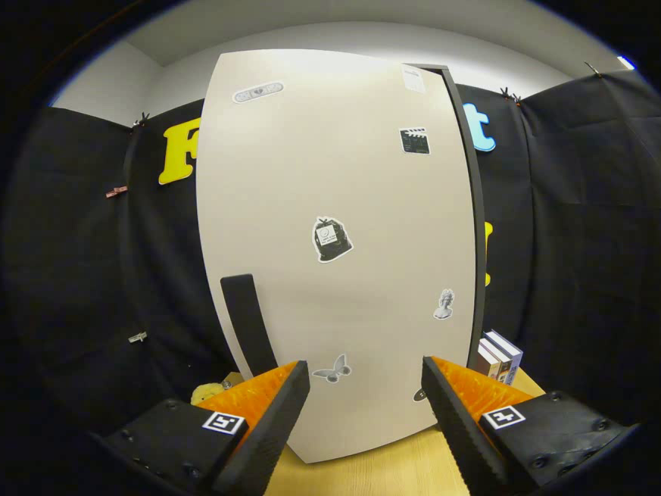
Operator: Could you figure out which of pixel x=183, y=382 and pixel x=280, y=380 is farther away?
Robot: pixel x=183, y=382
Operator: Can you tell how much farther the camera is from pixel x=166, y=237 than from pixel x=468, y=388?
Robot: 73.1cm
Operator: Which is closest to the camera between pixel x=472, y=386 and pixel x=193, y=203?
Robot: pixel x=472, y=386
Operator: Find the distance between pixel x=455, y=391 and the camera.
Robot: 8.4cm
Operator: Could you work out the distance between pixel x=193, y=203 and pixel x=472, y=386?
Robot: 97.6cm
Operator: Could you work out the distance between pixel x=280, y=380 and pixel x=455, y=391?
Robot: 8.9cm
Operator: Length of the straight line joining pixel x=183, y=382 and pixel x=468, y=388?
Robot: 116.2cm
